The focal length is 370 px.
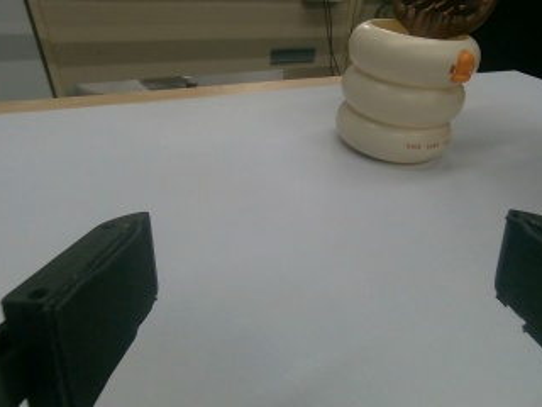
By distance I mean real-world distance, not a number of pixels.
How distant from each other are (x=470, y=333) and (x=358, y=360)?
0.059 metres

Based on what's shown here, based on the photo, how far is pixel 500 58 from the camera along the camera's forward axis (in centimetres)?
99.3

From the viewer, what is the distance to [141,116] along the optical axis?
1.188 ft

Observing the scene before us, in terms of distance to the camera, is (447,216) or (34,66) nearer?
(447,216)

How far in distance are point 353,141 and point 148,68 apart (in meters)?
1.235

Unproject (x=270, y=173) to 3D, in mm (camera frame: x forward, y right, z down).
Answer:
(285, 0, -23)

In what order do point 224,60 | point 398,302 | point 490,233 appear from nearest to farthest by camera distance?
point 398,302
point 490,233
point 224,60

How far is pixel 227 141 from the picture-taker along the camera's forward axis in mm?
327

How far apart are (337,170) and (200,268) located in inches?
5.75

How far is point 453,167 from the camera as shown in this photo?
1.019 feet

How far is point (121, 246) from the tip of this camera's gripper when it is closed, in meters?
0.058

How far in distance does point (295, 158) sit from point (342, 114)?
0.061 meters

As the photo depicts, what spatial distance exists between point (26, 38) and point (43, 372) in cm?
138.8

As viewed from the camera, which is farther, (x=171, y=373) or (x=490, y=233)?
(x=490, y=233)

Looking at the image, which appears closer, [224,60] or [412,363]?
[412,363]

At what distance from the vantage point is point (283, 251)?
0.214 metres

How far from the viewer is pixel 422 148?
296mm

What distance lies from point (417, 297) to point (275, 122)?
23.2 cm

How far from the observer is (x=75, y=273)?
6.4 cm

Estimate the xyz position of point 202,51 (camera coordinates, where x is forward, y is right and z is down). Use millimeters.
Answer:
(1390, -256, -570)

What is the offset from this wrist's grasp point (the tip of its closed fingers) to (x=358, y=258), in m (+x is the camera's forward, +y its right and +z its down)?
(0.099, 0.036, 0.025)

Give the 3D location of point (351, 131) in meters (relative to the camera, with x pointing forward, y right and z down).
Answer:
(0.314, 0.070, -0.062)

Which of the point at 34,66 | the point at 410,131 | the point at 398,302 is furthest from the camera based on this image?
the point at 34,66

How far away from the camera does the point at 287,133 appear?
34.9 cm

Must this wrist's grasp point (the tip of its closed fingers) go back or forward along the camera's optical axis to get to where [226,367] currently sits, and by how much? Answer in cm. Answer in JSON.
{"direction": "forward", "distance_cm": 4.2}

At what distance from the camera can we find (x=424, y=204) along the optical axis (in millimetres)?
262

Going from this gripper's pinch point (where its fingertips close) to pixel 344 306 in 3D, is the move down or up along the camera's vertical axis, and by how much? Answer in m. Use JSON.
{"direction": "down", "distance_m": 0.044}
